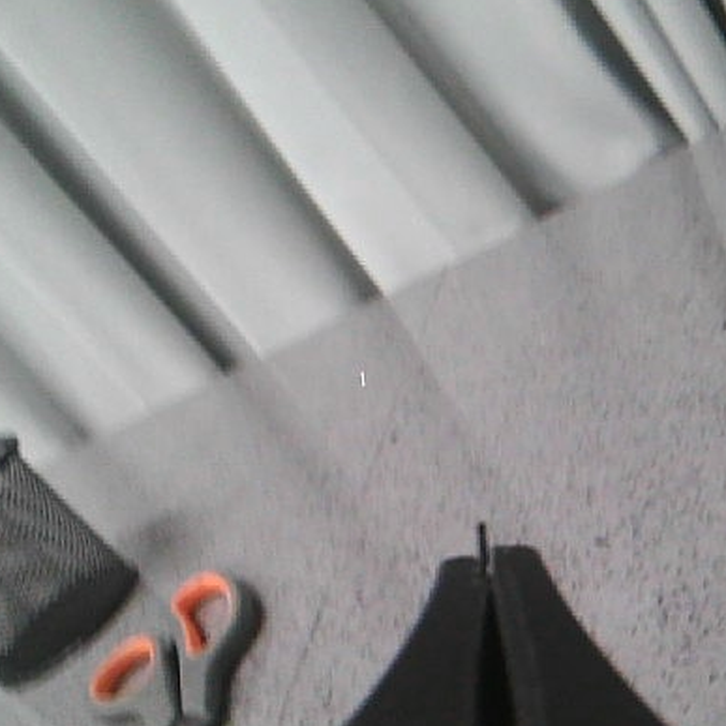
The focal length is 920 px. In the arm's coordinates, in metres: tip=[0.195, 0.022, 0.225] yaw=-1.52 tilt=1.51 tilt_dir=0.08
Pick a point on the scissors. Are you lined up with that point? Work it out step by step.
Scissors: pixel (151, 681)
Where the gripper would land if lowered vertically: below the image
Error right in the image ≈ -0.212 m
Error up in the image ≈ 0.191 m
Image right, in the arm's axes = (cos(yaw), sin(yaw)) = (cos(-1.52), sin(-1.52)) = (0.051, -0.999)
Image up, in the arm's axes = (-sin(yaw), cos(yaw)) = (0.999, 0.051)
Move = error right × image right + error up × image up = -0.212 × (0.051, -0.999) + 0.191 × (0.999, 0.051) = (0.180, 0.222) m
Goal = tip + move = (0.195, 0.022) + (0.180, 0.222) = (0.375, 0.244) m
Distance to move = √(0.180² + 0.222²) = 0.286 m
Lined up (within 0.02 m)? 0.286 ≥ 0.02, so no
